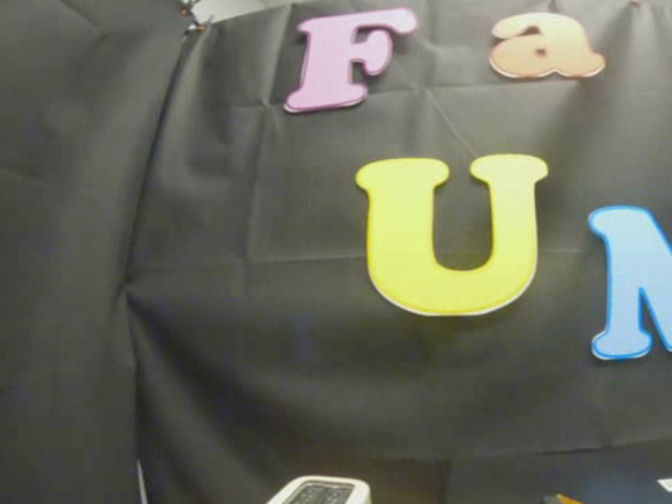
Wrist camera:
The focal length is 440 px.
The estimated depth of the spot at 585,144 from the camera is 72.7 cm.
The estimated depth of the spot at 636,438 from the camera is 56.9 cm.
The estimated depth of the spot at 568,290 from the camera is 67.3 cm.
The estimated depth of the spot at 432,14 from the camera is 89.8 cm.
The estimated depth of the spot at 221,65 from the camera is 98.6 cm.
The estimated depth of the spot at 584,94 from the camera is 74.4 cm.
